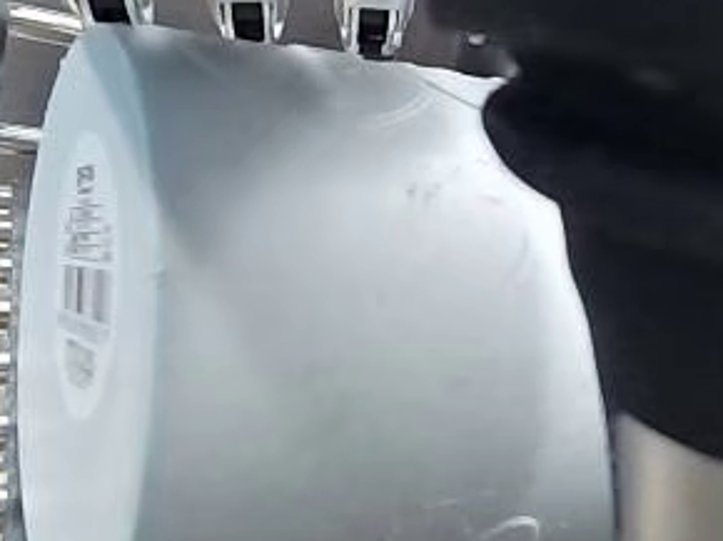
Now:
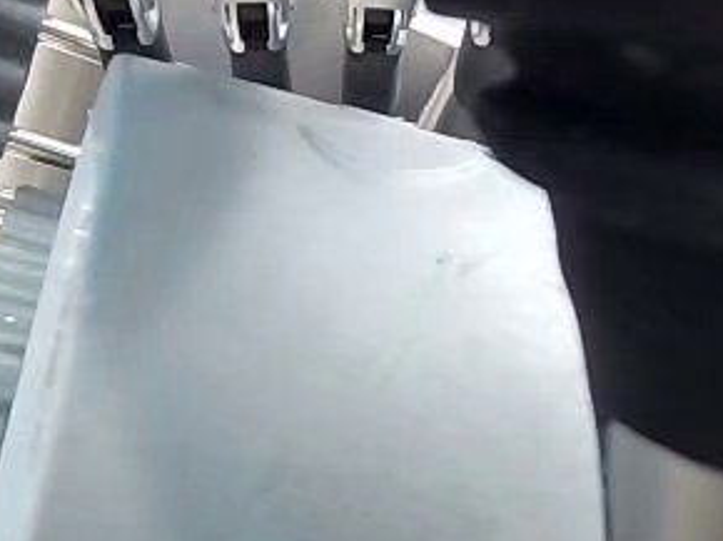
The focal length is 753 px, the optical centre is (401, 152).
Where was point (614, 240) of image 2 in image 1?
on the gripper
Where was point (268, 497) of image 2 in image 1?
[424, 482]
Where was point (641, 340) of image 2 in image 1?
on the gripper
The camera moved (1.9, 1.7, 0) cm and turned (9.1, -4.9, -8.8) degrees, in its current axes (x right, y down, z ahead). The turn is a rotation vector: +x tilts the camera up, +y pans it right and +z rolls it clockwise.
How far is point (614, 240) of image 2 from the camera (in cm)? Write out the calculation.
Same point in image 1: it moves with the camera, so can't triangulate
Depth ≈ 6.0 cm
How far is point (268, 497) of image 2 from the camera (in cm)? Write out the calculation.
Same point in image 1: (424, 482)
Lens distortion: small
With the camera's turn undone = (424, 482) rotated by (-9.1, 4.9, 8.8) degrees = (428, 643)
Disparity in x = 428 − 268 = 160 px
Pixels from centre = 428 − 401 = 27 px
Depth = (focal length × move right − pixels from centre × move ahead) ÷ disparity = (753 × 1.9 − 27 × 0) ÷ 160 = (1430.7 − 0) ÷ 160 = 1430.7 ÷ 160 = 8.9 cm
